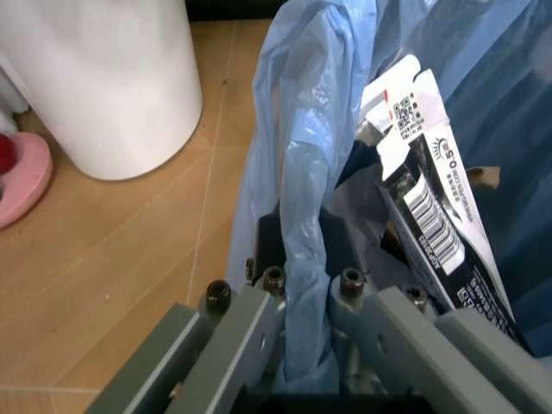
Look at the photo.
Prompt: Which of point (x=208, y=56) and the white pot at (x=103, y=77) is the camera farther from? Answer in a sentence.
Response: When point (x=208, y=56) and the white pot at (x=103, y=77) are compared by camera distance, the farther is point (x=208, y=56).

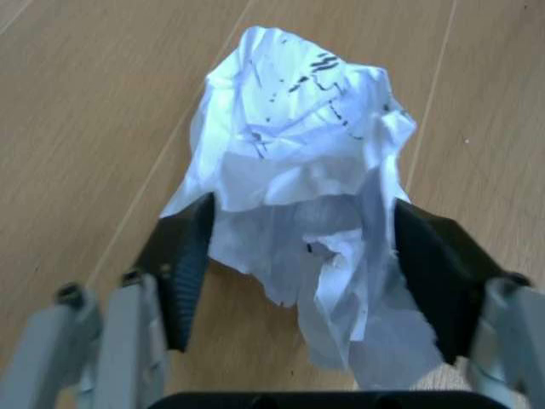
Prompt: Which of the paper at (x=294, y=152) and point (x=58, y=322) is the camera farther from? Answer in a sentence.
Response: When the paper at (x=294, y=152) and point (x=58, y=322) are compared by camera distance, the farther is the paper at (x=294, y=152).

